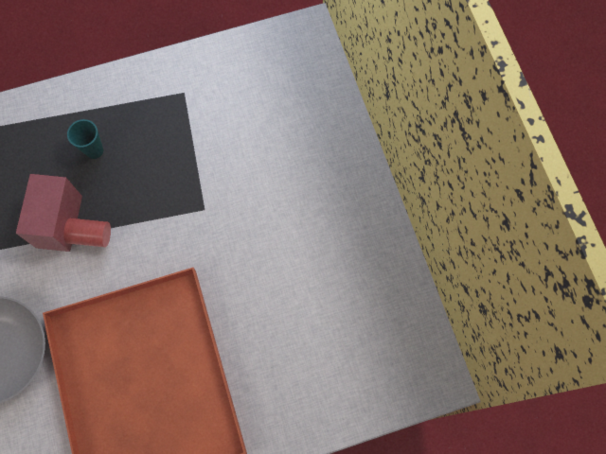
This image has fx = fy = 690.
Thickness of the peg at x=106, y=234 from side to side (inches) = 1.6
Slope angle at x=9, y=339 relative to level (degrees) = 0
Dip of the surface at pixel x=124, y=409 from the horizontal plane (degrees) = 0
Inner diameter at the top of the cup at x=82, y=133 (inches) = 1.7
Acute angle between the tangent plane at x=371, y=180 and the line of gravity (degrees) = 90
